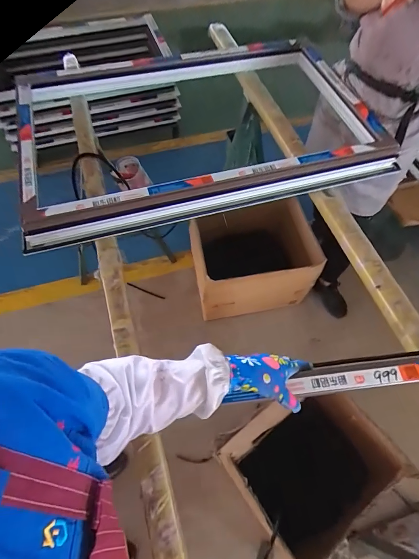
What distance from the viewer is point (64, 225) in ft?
2.326

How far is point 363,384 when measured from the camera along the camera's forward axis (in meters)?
0.532

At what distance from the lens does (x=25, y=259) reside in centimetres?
195.4

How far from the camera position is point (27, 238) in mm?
723

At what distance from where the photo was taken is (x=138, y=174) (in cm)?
118.6

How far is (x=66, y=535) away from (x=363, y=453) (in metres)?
1.046

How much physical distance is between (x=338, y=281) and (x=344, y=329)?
24.6cm

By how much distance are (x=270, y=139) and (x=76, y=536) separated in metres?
1.363

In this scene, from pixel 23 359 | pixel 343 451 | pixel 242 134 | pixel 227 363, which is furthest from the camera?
pixel 242 134

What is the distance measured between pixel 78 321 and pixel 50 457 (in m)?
1.467

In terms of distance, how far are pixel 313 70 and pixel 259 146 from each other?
331 mm

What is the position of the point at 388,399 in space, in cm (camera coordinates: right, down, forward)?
(87.4, 58.7, 154.8)

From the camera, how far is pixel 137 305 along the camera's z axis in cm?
169.0

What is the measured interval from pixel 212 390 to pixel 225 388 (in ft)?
0.060

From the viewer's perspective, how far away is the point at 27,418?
22.4cm

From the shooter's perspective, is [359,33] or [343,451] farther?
[343,451]

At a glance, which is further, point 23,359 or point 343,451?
point 343,451

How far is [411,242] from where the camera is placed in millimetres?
1737

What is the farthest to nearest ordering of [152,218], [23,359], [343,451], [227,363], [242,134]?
[242,134]
[343,451]
[152,218]
[227,363]
[23,359]

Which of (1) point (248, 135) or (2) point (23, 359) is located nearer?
(2) point (23, 359)

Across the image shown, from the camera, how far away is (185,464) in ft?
4.167

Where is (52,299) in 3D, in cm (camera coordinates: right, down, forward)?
(-81.1, 10.1, 163.6)

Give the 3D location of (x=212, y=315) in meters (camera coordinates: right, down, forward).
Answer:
(0.016, 0.171, 1.516)
